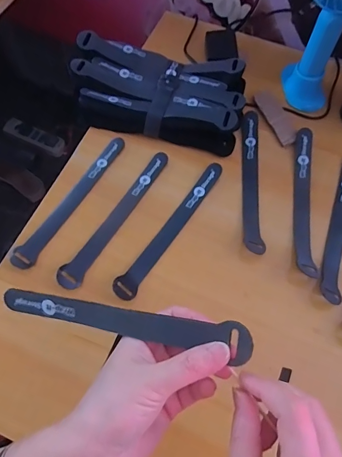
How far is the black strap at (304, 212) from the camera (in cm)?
42.2
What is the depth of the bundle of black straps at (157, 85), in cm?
46.5
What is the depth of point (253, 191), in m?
0.430
